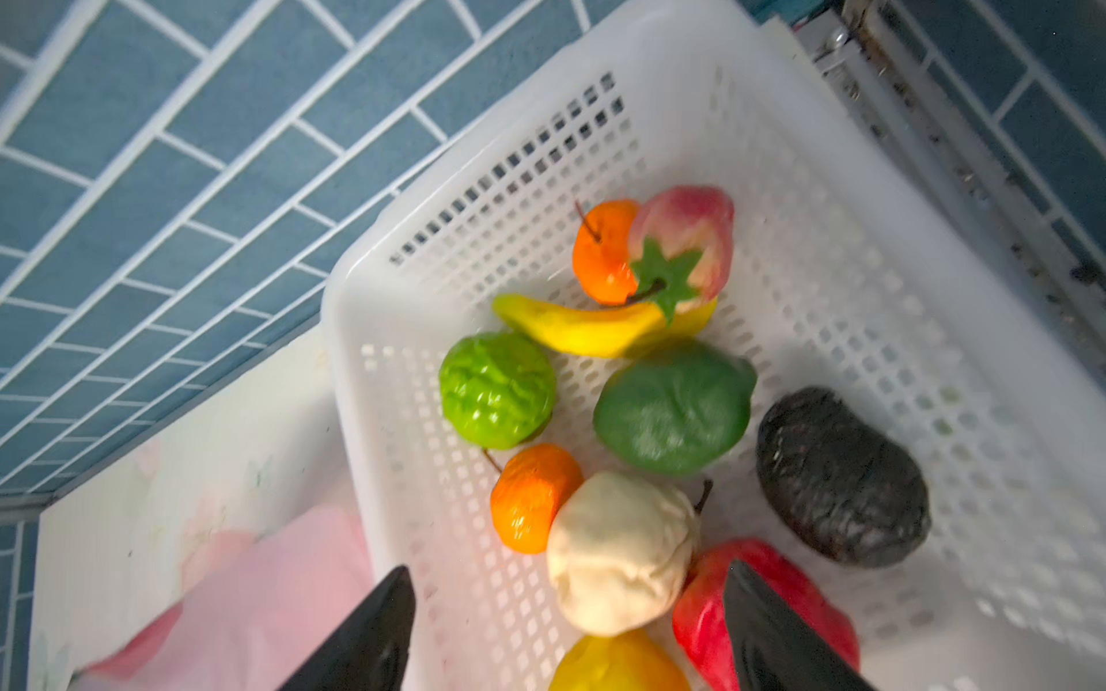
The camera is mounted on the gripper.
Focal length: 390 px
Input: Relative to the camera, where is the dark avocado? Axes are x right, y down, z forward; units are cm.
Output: 11.8, 4.7, 16.5
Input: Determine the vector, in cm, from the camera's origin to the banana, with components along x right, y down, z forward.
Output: 1.6, -1.9, 24.3
